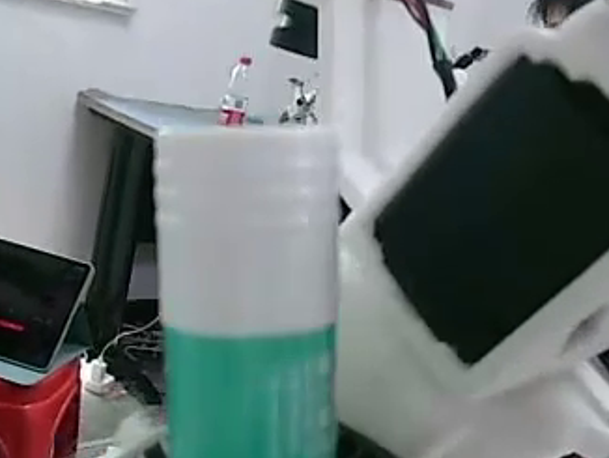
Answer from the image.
Say how far the green glue stick at x=251, y=380 is from point x=374, y=316.
Answer: 0.021 m.
Quick check: how far is point x=81, y=187 from point x=191, y=53?
Answer: 0.467 m.
From where this photo was taken, how far away is the green glue stick at x=251, y=380?
Answer: 0.099 m.
What depth does the camera see point x=374, y=316 at?
Answer: 0.111 m.
Where along the depth axis is point x=552, y=86, counting from the camera?
Answer: 0.096 m.
How far is point x=406, y=384 from where the picture was taken?
Answer: 0.113 m.
From the camera, how far is point x=55, y=156?
Answer: 2.099 m.
